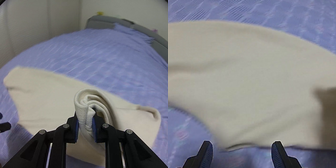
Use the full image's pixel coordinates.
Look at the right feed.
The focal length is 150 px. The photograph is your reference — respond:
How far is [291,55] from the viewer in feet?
0.949

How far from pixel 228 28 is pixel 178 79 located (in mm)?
155

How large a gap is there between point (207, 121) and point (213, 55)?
0.126m

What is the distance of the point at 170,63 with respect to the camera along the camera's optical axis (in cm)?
23.9

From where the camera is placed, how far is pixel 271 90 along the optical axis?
0.234m

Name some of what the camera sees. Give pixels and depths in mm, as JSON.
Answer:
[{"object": "cream knitted fabric pants", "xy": [224, 80], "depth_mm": 228}]

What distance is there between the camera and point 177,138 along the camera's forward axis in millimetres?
186

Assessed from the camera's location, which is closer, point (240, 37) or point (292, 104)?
point (292, 104)

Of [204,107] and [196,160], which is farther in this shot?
[204,107]

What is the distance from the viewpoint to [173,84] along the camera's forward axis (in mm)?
215

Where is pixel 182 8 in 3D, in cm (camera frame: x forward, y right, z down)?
(35.4, -19.6, -23.4)

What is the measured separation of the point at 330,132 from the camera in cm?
22.0

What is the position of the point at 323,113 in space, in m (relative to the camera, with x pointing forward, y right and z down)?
(0.238, 0.131, 0.049)

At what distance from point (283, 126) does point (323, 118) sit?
0.089 metres

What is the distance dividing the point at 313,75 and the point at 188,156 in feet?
0.875

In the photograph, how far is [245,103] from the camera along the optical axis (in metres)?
0.207

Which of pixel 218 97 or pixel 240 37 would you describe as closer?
pixel 218 97

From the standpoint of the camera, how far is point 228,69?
0.242 meters
